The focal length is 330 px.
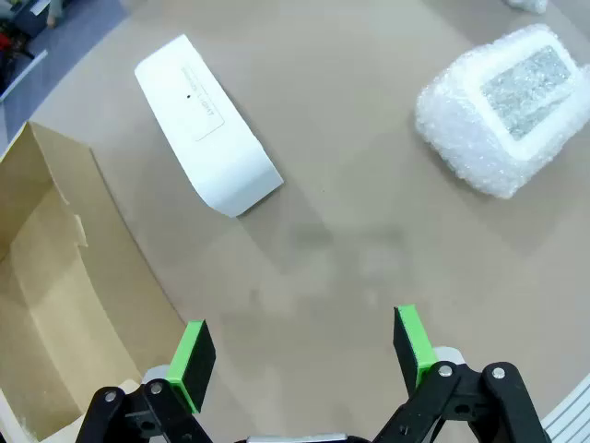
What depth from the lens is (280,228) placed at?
254mm

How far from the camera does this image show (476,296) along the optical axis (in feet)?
0.740

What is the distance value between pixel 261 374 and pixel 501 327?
193 mm

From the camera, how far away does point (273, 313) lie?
24.8cm

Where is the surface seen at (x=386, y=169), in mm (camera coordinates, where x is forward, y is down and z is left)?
(246, -43, -68)

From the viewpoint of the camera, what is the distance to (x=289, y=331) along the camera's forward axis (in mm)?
245

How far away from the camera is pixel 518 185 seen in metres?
0.179

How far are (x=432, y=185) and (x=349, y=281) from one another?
0.315 ft

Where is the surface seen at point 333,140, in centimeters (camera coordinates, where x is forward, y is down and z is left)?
(25.4, -6.7, -2.8)

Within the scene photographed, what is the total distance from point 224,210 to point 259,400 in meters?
0.152

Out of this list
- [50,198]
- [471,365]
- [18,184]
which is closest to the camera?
[471,365]

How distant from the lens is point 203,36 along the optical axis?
28.5cm

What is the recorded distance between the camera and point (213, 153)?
7.53 inches

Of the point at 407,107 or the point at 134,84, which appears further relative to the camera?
the point at 134,84

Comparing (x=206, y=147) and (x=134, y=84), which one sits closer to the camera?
(x=206, y=147)

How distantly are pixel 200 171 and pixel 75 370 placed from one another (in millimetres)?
261

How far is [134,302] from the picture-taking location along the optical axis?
0.708ft

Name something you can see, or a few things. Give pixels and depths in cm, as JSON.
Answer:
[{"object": "box", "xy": [55, 305], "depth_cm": 28.0}]
